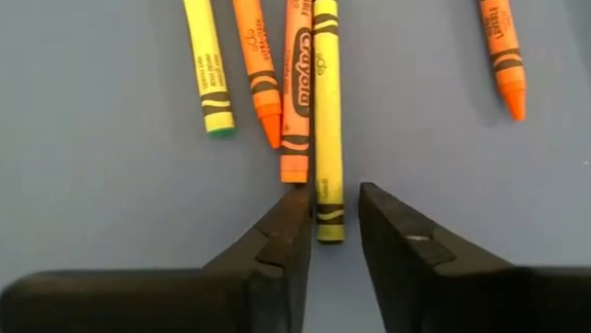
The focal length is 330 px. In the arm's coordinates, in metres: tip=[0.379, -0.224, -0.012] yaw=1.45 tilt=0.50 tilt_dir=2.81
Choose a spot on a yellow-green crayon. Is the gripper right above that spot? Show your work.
Yellow-green crayon: at (325, 107)
Going straight down, the gripper lands at: (331, 202)
Gap right in the picture: about -0.004 m
Gap up in the picture: about 0.028 m
Picture right, in the arm's axes = (cos(yaw), sin(yaw)) = (cos(1.45), sin(1.45)) = (0.121, 0.993)
Picture up, in the arm's axes = (-sin(yaw), cos(yaw)) = (-0.993, 0.121)
Move = gap right * picture right + gap up * picture up = -0.004 * (0.121, 0.993) + 0.028 * (-0.993, 0.121) = (-0.028, -0.001) m
Goal = tip + move = (0.379, -0.224) + (-0.028, -0.001) = (0.351, -0.225) m
Length of the move = sqrt((-0.028)^2 + (-0.001)^2) = 0.028 m
Lined up (within 0.02 m)? 0.028 >= 0.02, so no
